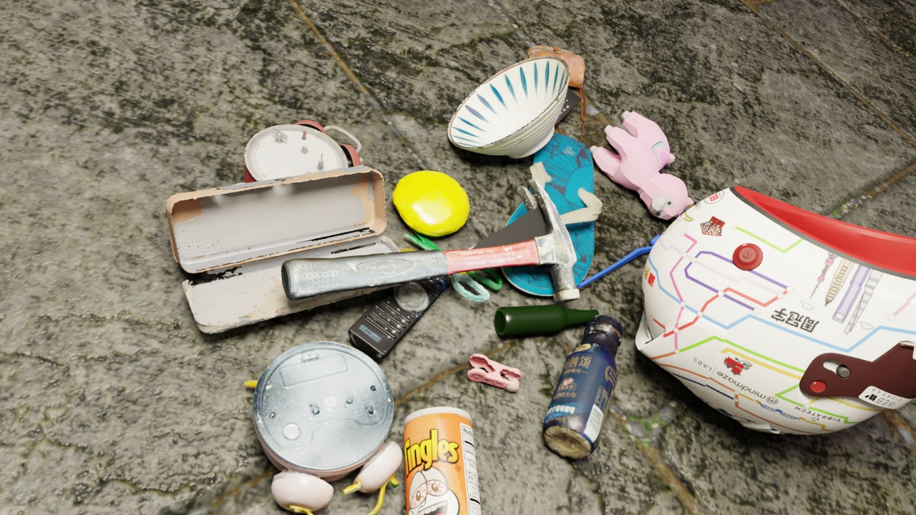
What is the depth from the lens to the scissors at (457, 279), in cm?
73.2
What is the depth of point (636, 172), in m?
0.89
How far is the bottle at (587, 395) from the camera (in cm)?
67.6
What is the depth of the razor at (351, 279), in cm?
69.3
